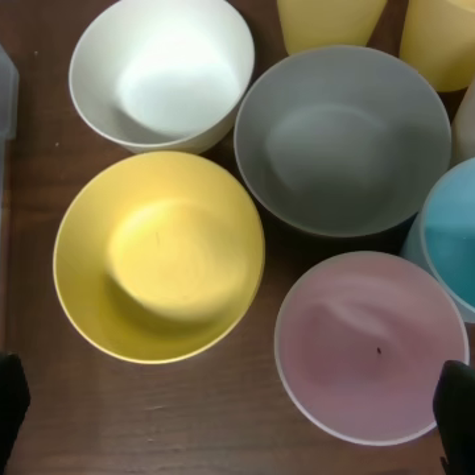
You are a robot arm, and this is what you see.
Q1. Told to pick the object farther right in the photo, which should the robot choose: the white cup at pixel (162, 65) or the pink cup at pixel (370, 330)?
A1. the pink cup

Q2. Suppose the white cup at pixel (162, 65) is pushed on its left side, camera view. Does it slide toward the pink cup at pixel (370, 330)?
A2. yes

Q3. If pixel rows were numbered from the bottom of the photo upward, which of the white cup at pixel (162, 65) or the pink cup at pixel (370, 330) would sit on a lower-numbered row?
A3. the pink cup

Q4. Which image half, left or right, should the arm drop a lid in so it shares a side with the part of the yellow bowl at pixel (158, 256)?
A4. left

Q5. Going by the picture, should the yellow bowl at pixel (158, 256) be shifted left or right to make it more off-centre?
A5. left

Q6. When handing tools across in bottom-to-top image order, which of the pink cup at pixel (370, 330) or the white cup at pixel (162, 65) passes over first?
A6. the pink cup

